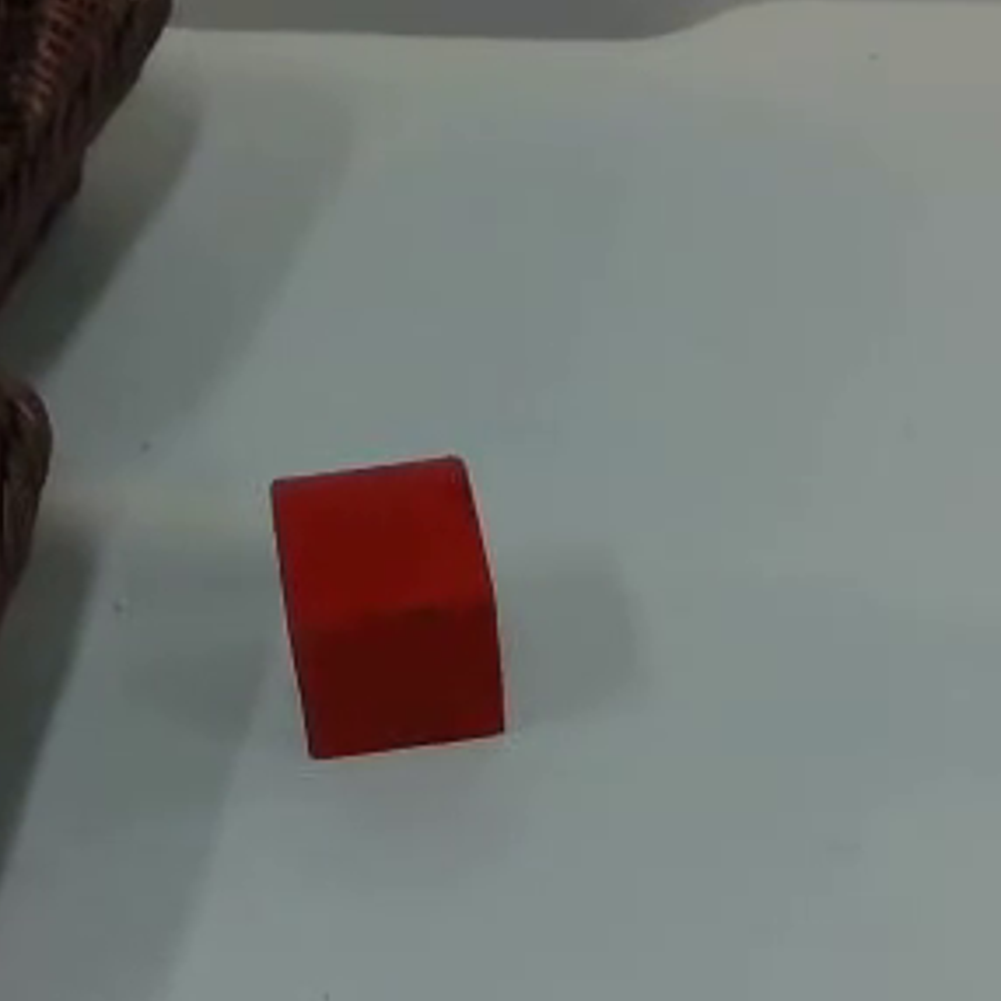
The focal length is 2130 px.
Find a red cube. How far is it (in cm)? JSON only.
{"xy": [390, 607], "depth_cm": 47.7}
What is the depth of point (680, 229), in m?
0.65
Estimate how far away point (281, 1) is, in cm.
76.0
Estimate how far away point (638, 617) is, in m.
0.54
